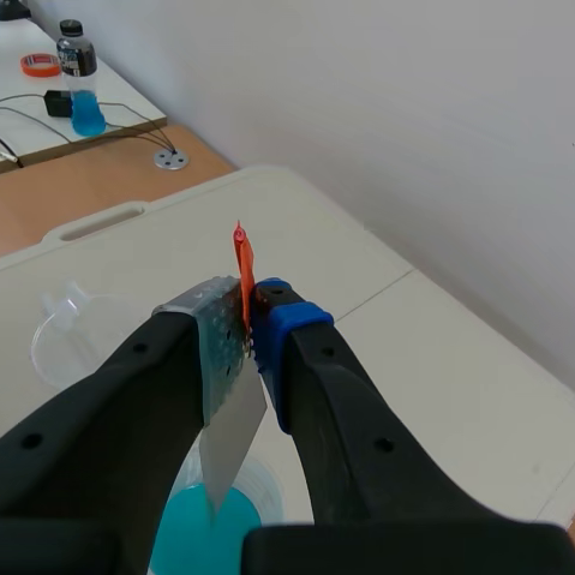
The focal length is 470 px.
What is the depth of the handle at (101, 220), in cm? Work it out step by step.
Actual span ≈ 13.1 cm
Opposite edges: (42, 242), (148, 204)
Span in the image = √((148 - 42)² + (242 - 204)²) = 113 px
Depth = focal length × actual span / span in the image = 470 × 13.1 / 113 = 54.5 cm
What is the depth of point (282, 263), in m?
0.55
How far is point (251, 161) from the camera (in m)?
0.97
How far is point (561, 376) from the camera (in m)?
0.65
